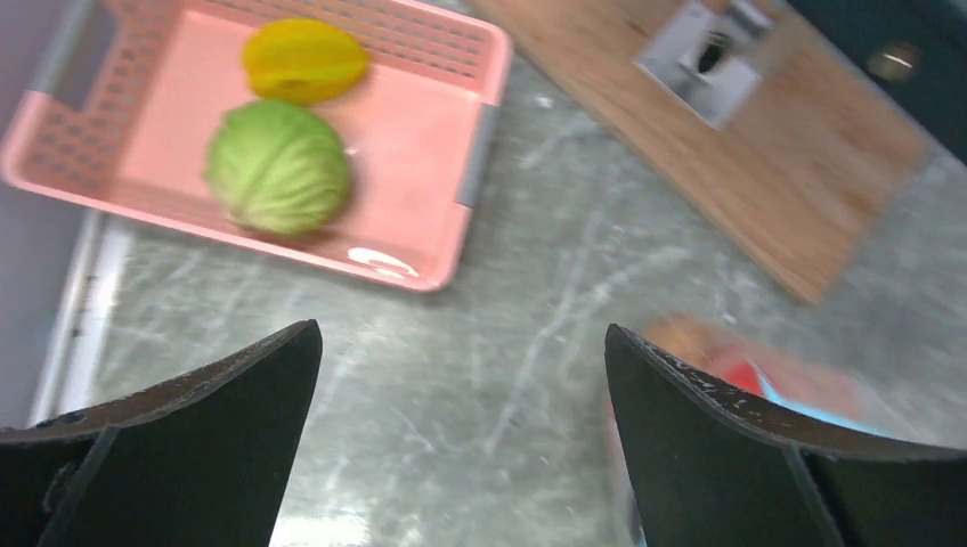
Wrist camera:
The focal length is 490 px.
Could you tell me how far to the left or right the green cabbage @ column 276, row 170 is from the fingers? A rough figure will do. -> 135mm to the left or so.
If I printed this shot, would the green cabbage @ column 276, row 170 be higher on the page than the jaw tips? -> Yes.
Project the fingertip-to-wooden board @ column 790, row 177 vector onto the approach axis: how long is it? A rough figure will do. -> Still 284mm.
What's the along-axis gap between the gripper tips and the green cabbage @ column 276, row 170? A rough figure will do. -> About 183mm.
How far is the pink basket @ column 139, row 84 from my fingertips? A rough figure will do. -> I estimate 404mm.
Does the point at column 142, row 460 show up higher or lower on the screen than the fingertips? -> In the 2D image, the point at column 142, row 460 appears lower than the fingertips.
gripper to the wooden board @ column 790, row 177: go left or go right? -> Right, judging by the image.
